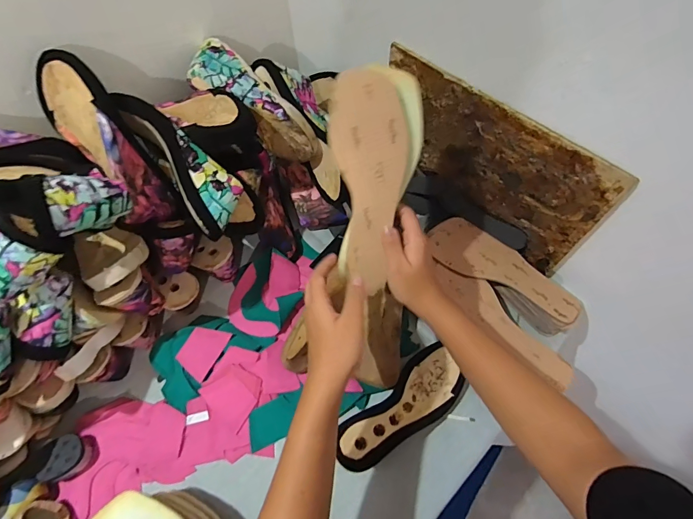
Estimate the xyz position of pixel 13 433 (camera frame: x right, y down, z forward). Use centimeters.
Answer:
(-41.6, 21.8, 50.0)

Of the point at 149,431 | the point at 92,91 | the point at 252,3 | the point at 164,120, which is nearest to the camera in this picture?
the point at 92,91

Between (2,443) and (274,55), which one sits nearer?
(2,443)

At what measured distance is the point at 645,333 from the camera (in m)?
0.598

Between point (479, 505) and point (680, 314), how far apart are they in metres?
0.851

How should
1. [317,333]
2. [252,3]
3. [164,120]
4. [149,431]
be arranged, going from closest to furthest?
1. [317,333]
2. [164,120]
3. [149,431]
4. [252,3]

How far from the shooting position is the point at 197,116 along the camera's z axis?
531mm

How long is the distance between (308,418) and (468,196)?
0.460m

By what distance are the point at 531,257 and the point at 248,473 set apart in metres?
0.533

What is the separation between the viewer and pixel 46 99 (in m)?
0.474

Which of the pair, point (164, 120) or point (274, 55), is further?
point (274, 55)

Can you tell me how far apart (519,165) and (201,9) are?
1.735 feet

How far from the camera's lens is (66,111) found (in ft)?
1.564

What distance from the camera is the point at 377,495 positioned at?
532 millimetres

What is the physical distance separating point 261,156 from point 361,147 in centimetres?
29.8

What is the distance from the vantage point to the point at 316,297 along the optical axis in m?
0.390

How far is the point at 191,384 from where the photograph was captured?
57.9 cm

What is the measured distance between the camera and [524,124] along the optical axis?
492mm

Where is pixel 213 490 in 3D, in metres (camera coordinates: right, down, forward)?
(-0.179, 0.313, 0.537)

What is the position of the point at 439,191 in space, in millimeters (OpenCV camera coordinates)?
(162, -119, 685)

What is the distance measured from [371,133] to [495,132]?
0.214 meters

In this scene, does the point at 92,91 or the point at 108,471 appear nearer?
the point at 92,91

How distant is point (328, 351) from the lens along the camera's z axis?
1.184 feet
